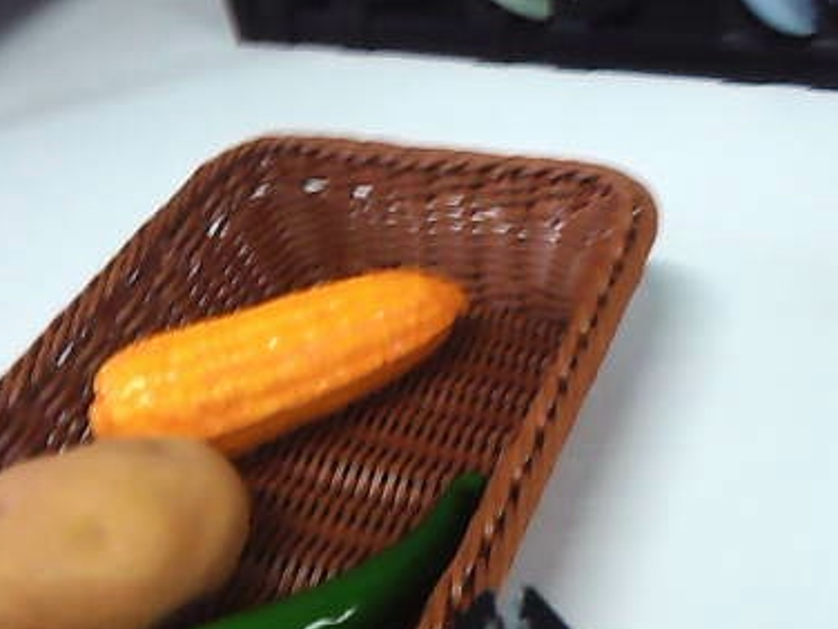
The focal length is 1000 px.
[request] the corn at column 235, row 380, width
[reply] 45 mm.
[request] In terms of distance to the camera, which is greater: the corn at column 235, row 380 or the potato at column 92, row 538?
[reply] The corn.
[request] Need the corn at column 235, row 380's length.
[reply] 138 mm.
